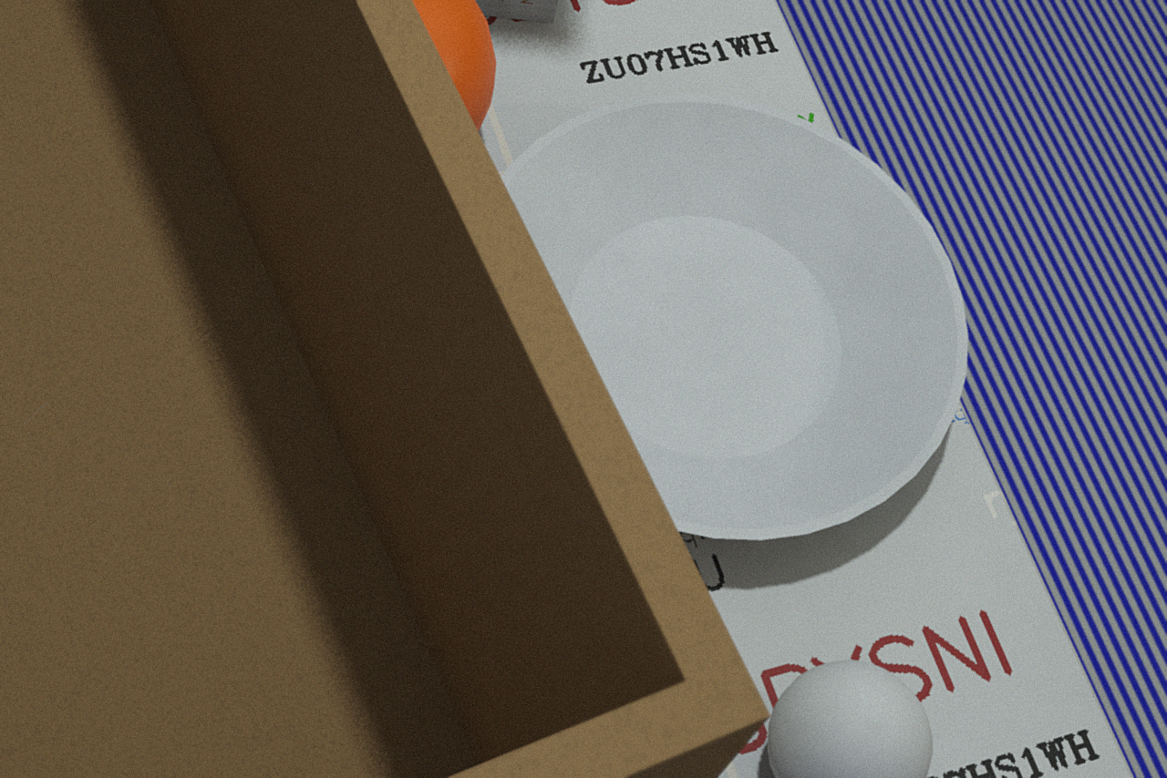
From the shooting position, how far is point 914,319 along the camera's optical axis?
0.49m

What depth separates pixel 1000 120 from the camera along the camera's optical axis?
178.2cm

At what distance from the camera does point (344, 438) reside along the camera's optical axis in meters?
0.45

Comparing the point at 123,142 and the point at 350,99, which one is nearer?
the point at 350,99

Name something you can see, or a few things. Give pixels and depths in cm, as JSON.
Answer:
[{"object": "plate", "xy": [749, 306], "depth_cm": 49.7}]

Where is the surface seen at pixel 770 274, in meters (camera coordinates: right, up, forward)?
(0.054, 0.033, 0.504)

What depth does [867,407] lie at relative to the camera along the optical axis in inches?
18.95

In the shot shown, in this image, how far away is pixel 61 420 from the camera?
44.9 cm

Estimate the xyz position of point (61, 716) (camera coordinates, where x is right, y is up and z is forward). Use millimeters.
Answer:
(-124, -78, 414)

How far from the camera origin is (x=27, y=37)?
1.646 feet

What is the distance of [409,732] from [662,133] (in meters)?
0.19

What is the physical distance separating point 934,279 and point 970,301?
1210mm

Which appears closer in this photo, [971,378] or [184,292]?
[184,292]

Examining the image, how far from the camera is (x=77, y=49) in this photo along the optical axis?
1.649ft

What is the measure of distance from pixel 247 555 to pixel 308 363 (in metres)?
0.06

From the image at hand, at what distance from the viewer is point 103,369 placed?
457 millimetres

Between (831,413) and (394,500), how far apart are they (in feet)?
0.44

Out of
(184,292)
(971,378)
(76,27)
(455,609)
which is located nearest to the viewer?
(455,609)
